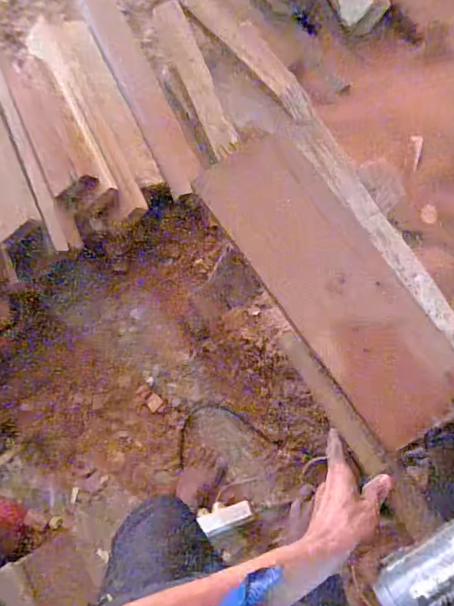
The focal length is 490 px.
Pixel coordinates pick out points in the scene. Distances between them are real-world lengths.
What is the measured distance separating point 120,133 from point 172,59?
0.786 metres

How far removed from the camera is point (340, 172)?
65.1cm

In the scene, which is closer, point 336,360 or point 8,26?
point 336,360

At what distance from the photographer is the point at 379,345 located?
58.5 cm

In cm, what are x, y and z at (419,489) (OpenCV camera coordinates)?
(19.8, 19.2, 49.4)

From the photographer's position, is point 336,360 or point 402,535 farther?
point 336,360

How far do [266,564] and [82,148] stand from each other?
3.883 feet

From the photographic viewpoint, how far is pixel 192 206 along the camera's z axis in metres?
0.587

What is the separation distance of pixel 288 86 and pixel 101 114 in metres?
0.935

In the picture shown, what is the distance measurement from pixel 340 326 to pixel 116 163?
95.4cm

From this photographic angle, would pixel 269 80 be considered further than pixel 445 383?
Yes

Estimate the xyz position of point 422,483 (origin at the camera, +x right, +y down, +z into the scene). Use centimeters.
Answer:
(20.2, 18.6, 49.3)

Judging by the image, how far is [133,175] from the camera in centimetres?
132.7

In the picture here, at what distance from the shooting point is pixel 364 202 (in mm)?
649

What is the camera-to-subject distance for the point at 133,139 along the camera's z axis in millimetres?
1443

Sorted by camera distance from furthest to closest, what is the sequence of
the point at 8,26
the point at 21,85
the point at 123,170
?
the point at 8,26
the point at 21,85
the point at 123,170

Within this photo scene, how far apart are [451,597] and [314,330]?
30.3 cm

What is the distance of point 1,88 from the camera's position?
1.437 m

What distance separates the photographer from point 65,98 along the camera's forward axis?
1426 mm

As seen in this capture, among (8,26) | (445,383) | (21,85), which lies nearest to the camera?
(445,383)

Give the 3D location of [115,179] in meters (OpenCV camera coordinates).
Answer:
(-0.291, -0.323, 1.317)

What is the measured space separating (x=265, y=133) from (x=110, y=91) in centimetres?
105.2

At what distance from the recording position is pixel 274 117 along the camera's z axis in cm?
66.1
